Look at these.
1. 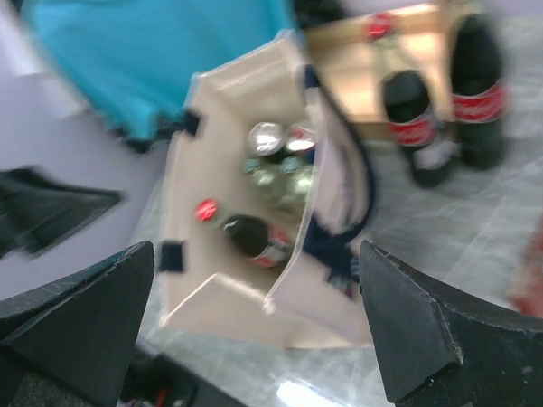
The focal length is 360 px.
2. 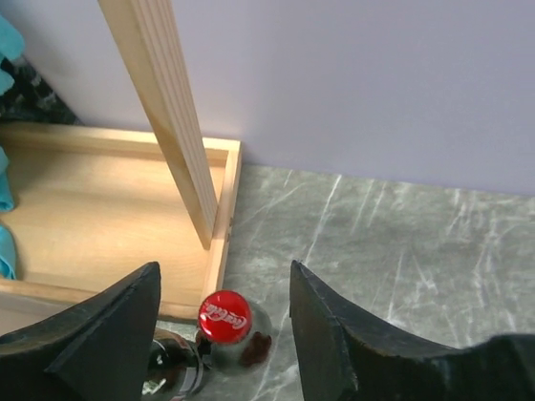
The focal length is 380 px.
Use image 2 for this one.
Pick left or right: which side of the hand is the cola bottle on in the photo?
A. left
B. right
A

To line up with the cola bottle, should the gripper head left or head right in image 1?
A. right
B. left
A

